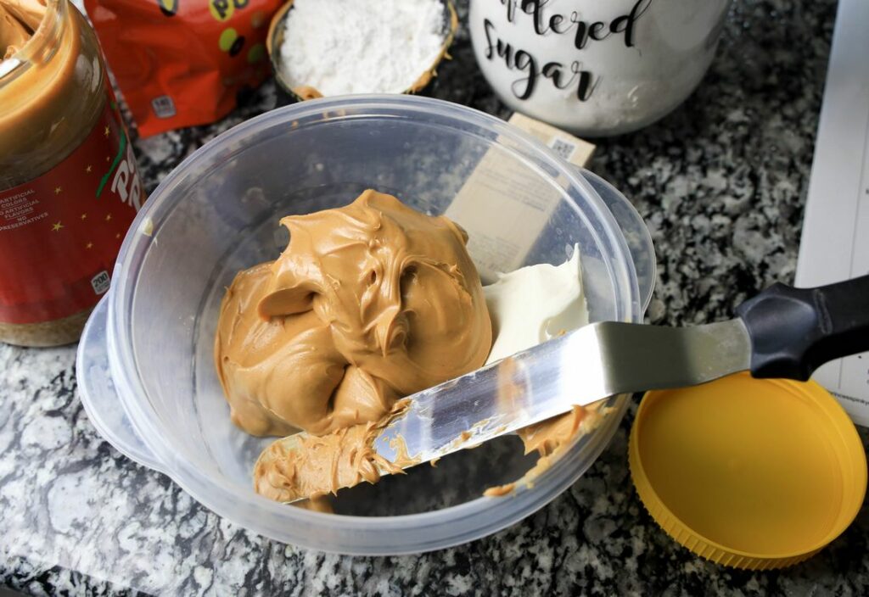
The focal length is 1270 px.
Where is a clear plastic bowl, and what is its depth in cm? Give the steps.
Position in the image: (243, 230)
Edge pixels: (81, 382), (638, 217)
Span in pixels = sqrt((638 - 81)^2 + (382 - 217)^2) = 581 px
Physical span: about 22.2 cm
Distance = focal length * physical span / span in pixels = 1270 * 22.2 / 581 = 48.5 cm
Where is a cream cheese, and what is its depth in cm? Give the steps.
Position in the image: (535, 305)
Edge pixels: (485, 361), (581, 273)
Span in pixels = sqrt((581 - 485)^2 + (361 - 273)^2) = 130 px
Physical span: about 5.0 cm
Distance = focal length * physical span / span in pixels = 1270 * 5.0 / 130 = 48.8 cm
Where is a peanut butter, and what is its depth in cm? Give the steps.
Position in the image: (350, 320)
Edge pixels: (225, 387), (468, 255)
Span in pixels = sqrt((468 - 225)^2 + (387 - 255)^2) = 277 px
Physical span: about 10.3 cm
Distance = focal length * physical span / span in pixels = 1270 * 10.3 / 277 = 47.2 cm
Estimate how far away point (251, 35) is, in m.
0.576
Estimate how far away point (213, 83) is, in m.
0.574
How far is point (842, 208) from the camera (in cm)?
56.6
